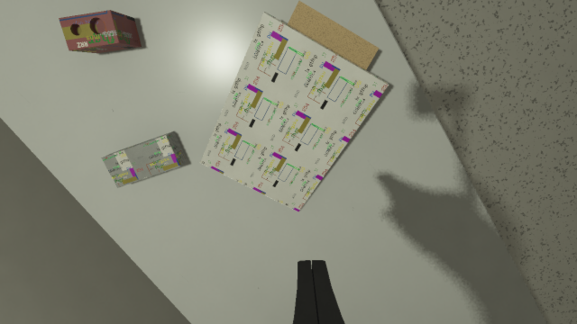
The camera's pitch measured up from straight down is 17 deg.
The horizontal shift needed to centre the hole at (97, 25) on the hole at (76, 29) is 2.5 cm.
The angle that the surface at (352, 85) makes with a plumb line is 76 deg.
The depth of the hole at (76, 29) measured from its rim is 1.1 cm.
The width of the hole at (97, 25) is 1.7 cm.
